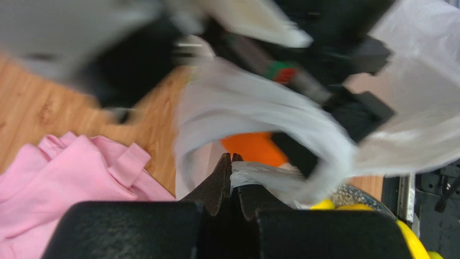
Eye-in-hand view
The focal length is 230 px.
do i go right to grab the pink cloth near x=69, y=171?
nope
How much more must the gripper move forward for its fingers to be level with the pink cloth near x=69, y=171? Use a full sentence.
To be level with the pink cloth near x=69, y=171, the gripper must still advance 3 inches.
